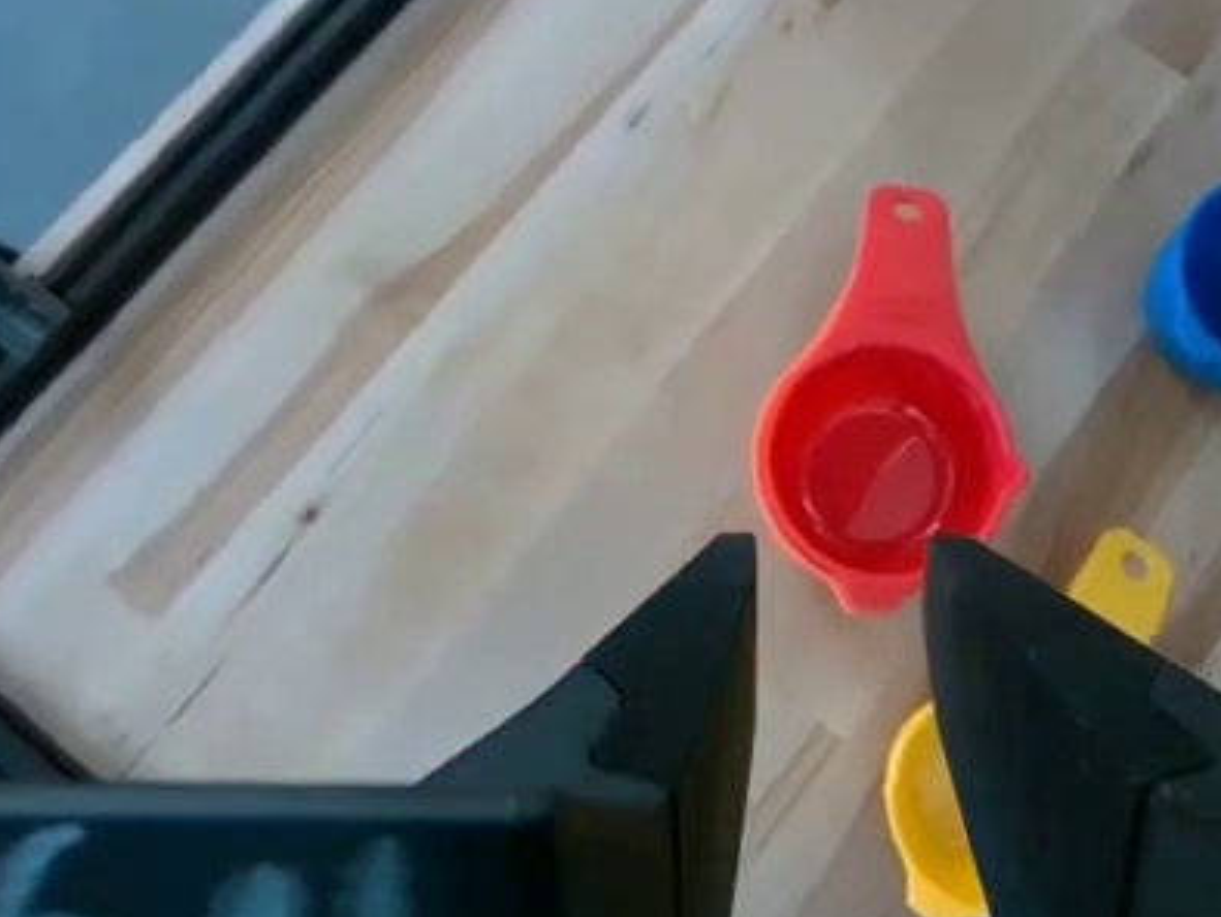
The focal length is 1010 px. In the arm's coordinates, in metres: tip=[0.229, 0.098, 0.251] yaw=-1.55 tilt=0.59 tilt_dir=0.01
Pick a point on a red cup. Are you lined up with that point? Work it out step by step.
Red cup: pixel (887, 463)
Going straight down, the gripper lands at: (788, 637)
Gap right in the picture ≈ 0.036 m
Gap up in the picture ≈ 0.061 m
Picture right, in the arm's axes = (cos(yaw), sin(yaw)) = (cos(-1.55), sin(-1.55)) = (0.021, -1.000)
Picture up, in the arm's axes = (-sin(yaw), cos(yaw)) = (1.000, 0.021)
Move = gap right · picture right + gap up · picture up = 0.036 · (0.021, -1.000) + 0.061 · (1.000, 0.021) = (0.062, -0.035) m
Goal = tip + move = (0.229, 0.098) + (0.062, -0.035) = (0.291, 0.063) m
Distance to move = √(0.062² + (-0.035)²) = 0.071 m
Lined up (within 0.02 m)? 0.071 ≥ 0.02, so no
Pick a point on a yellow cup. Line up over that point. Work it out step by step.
Yellow cup: pixel (1120, 587)
Going straight down, the gripper lands at: (788, 637)
Gap right in the picture ≈ 0.111 m
Gap up in the picture ≈ 0.015 m
Picture right, in the arm's axes = (cos(yaw), sin(yaw)) = (cos(-1.55), sin(-1.55)) = (0.021, -1.000)
Picture up, in the arm's axes = (-sin(yaw), cos(yaw)) = (1.000, 0.021)
Move = gap right · picture right + gap up · picture up = 0.111 · (0.021, -1.000) + 0.015 · (1.000, 0.021) = (0.017, -0.111) m
Goal = tip + move = (0.229, 0.098) + (0.017, -0.111) = (0.246, -0.013) m
Distance to move = √(0.017² + (-0.111)²) = 0.112 m
Lined up before the move (within 0.02 m)? 0.112 ≥ 0.02, so no
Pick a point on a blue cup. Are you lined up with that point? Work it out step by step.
Blue cup: pixel (1197, 317)
Going straight down, the gripper lands at: (788, 637)
Gap right in the picture ≈ 0.140 m
Gap up in the picture ≈ 0.105 m
Picture right, in the arm's axes = (cos(yaw), sin(yaw)) = (cos(-1.55), sin(-1.55)) = (0.021, -1.000)
Picture up, in the arm's axes = (-sin(yaw), cos(yaw)) = (1.000, 0.021)
Move = gap right · picture right + gap up · picture up = 0.140 · (0.021, -1.000) + 0.105 · (1.000, 0.021) = (0.108, -0.138) m
Goal = tip + move = (0.229, 0.098) + (0.108, -0.138) = (0.337, -0.040) m
Distance to move = √(0.108² + (-0.138)²) = 0.175 m
Lined up (within 0.02 m)? 0.175 ≥ 0.02, so no
